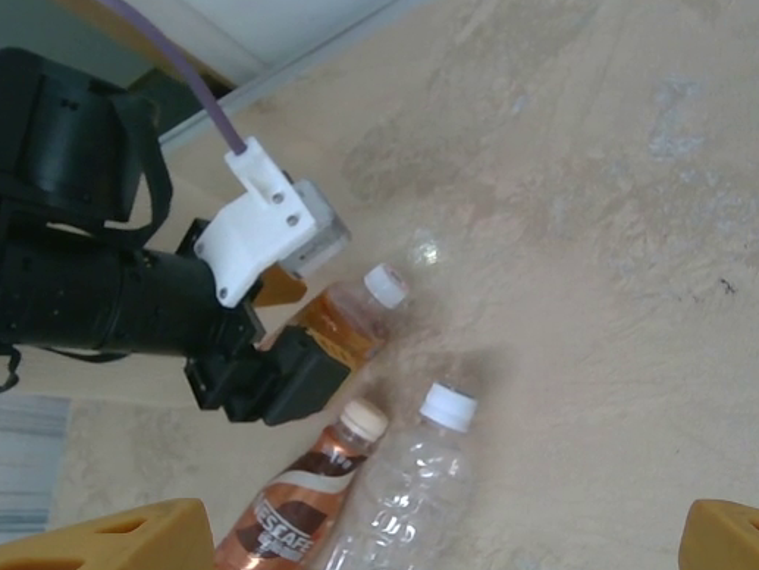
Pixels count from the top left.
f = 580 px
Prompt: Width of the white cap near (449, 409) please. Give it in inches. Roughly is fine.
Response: 1

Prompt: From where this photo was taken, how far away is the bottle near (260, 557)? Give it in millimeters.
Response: 380

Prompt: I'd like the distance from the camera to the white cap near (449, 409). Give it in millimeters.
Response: 341

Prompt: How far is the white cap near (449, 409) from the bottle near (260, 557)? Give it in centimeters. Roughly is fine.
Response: 17

